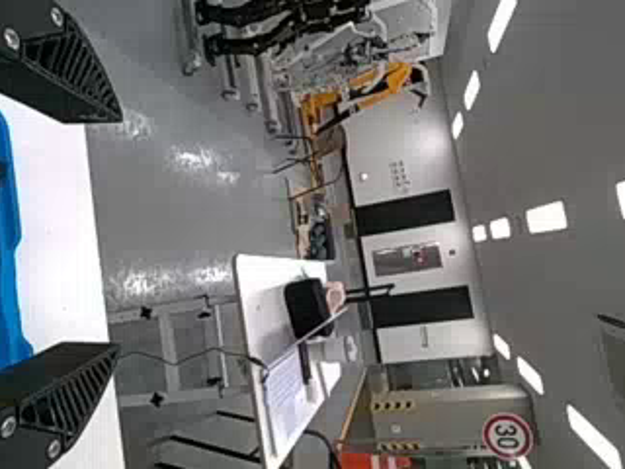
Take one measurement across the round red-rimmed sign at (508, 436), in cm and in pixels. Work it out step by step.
Actual size ≈ 46.1 cm
Opposite edges: (483, 436), (532, 436)
Size in pixels = 532 - 483 = 49 px
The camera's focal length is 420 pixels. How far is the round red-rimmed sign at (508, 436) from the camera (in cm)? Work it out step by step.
Depth = focal length * actual size / size in pixels = 420 * 46.1 / 49 = 395.1 cm
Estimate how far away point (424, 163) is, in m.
9.31
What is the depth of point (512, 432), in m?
4.17
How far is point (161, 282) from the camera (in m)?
2.13
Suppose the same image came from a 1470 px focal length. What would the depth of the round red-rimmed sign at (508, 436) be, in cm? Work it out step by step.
Depth = focal length * actual size / size in pixels = 1470 * 46.1 / 49 = 1383.0 cm
